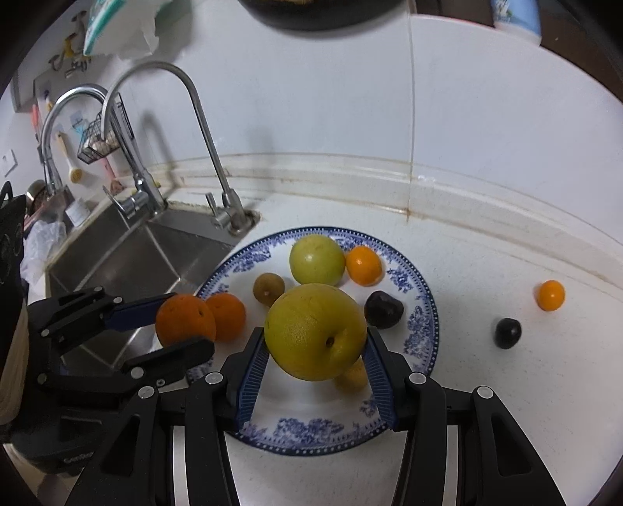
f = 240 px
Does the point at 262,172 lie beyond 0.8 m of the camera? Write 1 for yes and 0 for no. 0
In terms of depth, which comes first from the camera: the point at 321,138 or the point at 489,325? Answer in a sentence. Comparing the point at 321,138 and the point at 489,325, the smaller distance from the camera belongs to the point at 489,325.
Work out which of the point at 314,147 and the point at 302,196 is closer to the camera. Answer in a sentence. Weighing the point at 314,147 against the point at 302,196 for camera distance, the nearer is the point at 314,147.
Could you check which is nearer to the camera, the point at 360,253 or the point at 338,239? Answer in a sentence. Between the point at 360,253 and the point at 338,239, the one that comes first in depth is the point at 360,253.
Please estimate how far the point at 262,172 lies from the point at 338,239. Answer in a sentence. Taking depth into account, the point at 262,172 and the point at 338,239 are 0.190 m apart.
